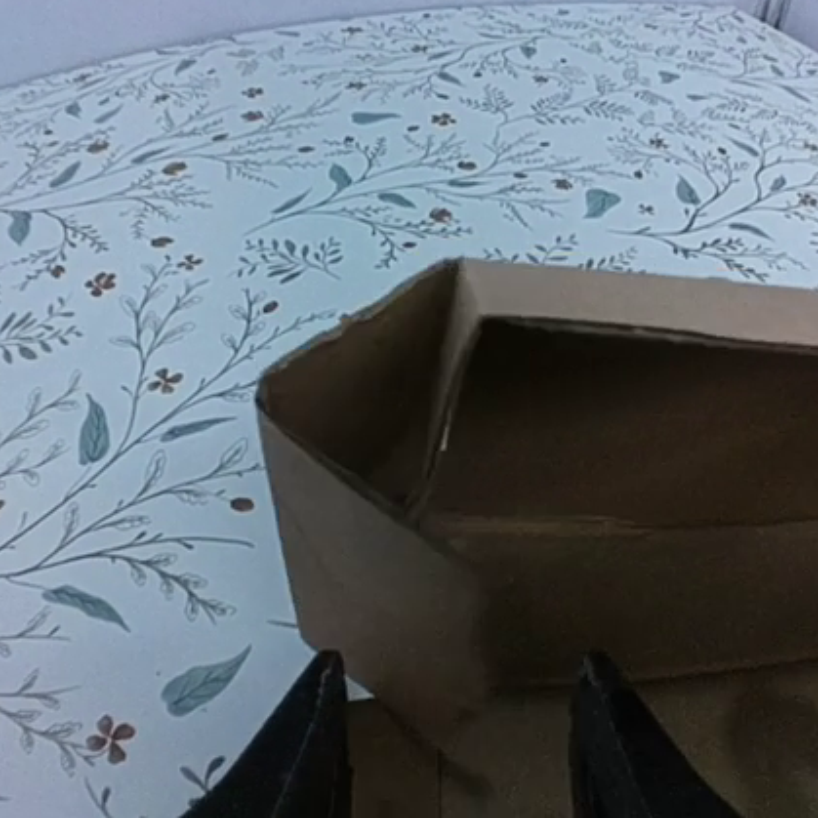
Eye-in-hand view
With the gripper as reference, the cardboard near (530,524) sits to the right.
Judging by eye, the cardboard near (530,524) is 19 centimetres from the camera.
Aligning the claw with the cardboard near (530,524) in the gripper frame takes 2 centimetres right and 4 centimetres down.
